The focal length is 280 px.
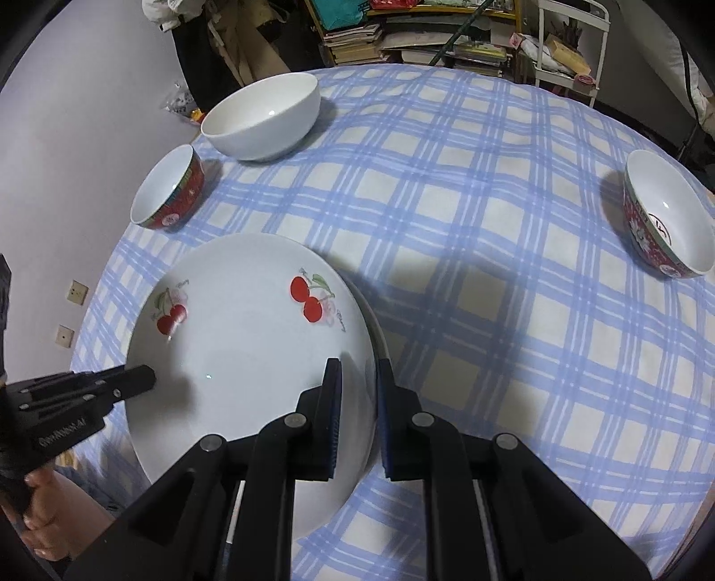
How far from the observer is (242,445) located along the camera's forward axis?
2.74 inches

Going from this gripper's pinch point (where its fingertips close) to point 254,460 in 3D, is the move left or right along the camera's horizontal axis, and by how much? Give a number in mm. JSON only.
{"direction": "left", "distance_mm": 27}

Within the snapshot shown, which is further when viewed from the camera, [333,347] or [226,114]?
[226,114]

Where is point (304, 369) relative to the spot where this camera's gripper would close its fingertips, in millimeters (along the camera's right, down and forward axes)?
(-29, 4, 17)

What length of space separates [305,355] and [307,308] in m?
0.026

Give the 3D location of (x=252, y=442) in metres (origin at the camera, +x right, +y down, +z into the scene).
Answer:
(-0.032, 0.044, 0.071)

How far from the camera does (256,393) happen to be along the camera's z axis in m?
0.151

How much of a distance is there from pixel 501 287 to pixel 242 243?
0.165 m

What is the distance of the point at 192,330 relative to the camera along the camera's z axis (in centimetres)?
17.3

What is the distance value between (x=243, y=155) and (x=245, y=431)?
246 mm

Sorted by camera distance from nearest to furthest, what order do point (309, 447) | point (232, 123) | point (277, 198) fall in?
point (309, 447), point (277, 198), point (232, 123)

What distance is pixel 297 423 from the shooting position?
0.075 metres

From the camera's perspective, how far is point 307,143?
258 millimetres

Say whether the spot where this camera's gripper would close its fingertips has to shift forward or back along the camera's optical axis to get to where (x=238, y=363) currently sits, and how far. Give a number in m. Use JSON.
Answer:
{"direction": "forward", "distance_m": 0.032}

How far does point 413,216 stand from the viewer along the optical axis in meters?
0.190

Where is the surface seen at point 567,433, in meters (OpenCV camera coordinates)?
(0.130, 0.084, 0.116)

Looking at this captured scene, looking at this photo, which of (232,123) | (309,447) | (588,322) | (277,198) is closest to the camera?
(309,447)

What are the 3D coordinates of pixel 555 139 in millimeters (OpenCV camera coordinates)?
(193, -153, 183)

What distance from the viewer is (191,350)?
0.559 feet

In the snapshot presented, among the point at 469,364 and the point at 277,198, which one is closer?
the point at 469,364

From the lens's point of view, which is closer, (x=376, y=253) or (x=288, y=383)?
(x=288, y=383)

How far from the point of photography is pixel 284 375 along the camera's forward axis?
15.0 centimetres

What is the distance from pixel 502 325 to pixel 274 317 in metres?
0.139

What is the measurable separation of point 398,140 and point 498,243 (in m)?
0.133

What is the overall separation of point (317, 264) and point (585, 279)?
179 mm

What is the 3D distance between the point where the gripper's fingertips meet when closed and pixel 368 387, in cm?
1.8

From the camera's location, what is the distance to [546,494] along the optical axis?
4.3 centimetres
